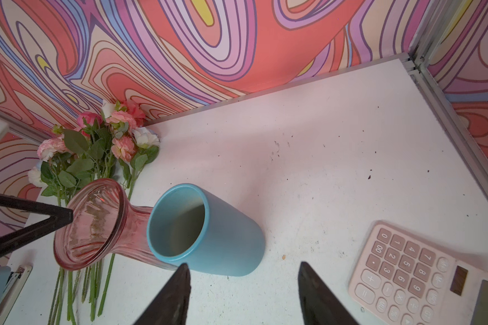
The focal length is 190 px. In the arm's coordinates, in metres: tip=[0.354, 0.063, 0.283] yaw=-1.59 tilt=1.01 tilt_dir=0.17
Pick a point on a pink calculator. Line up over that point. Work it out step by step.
Pink calculator: pixel (426, 292)
Where the gripper would land: (285, 278)
Offset right in the picture ~ 0.185 m
Offset up in the picture ~ -0.012 m
Picture right, in the arm's axes = (cos(yaw), sin(yaw)) = (cos(-1.59), sin(-1.59)) = (-0.019, -1.000)
Picture up, in the arm's axes = (-sin(yaw), cos(yaw)) = (1.000, -0.019)
Move = offset right * picture right + offset up * picture up = 0.185 * (-0.019, -1.000) + (-0.012) * (1.000, -0.019) = (-0.016, -0.185) m
New position = tip + move = (0.354, 0.063) + (-0.016, -0.185) = (0.338, -0.122) m
Distance to move = sqrt((-0.016)**2 + (-0.185)**2) = 0.186 m
Lined up to begin with (within 0.02 m)? 0.186 >= 0.02, so no
